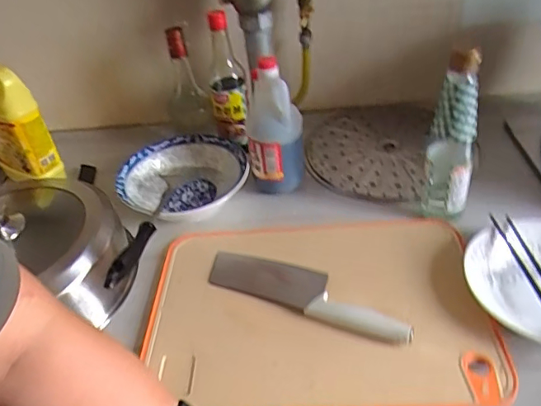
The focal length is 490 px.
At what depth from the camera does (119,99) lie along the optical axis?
984mm

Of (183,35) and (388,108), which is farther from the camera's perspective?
(388,108)

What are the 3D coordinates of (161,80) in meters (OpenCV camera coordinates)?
(-0.207, -0.232, 0.930)

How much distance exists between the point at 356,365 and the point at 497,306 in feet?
0.660

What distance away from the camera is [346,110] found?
1022 mm

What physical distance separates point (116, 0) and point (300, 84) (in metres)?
0.394

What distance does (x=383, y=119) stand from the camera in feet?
3.117

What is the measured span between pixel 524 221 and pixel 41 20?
872 millimetres

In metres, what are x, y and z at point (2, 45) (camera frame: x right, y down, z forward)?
(-0.497, -0.291, 0.913)

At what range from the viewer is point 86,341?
35.4cm

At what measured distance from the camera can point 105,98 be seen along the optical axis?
3.240 feet

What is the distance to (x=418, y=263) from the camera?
26.71 inches

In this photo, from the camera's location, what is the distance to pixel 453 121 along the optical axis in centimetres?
65.2

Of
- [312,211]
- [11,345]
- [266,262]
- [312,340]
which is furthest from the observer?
[312,211]

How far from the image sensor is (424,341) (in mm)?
577

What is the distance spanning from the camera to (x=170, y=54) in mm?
856

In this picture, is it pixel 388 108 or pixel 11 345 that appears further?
pixel 388 108

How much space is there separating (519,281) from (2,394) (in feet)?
1.932

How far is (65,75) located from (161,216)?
0.410 meters

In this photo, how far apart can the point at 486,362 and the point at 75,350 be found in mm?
439

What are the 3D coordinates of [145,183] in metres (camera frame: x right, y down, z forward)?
(-0.207, -0.032, 0.815)

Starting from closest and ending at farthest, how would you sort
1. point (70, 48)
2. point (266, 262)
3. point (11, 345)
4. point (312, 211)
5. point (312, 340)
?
point (11, 345) → point (312, 340) → point (266, 262) → point (312, 211) → point (70, 48)

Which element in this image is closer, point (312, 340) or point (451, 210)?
point (312, 340)
